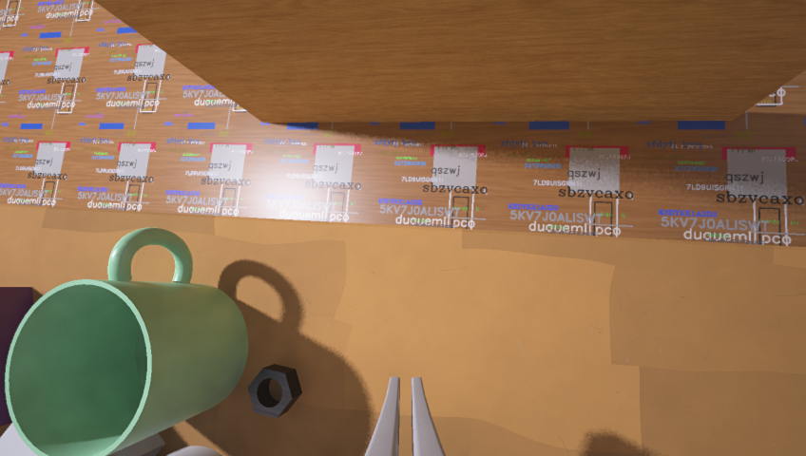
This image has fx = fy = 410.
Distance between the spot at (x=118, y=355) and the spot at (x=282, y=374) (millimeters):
113 mm
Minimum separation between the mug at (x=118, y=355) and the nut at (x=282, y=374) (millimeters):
13 mm
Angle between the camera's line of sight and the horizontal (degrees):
75 deg
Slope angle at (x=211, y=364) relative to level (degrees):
89 deg
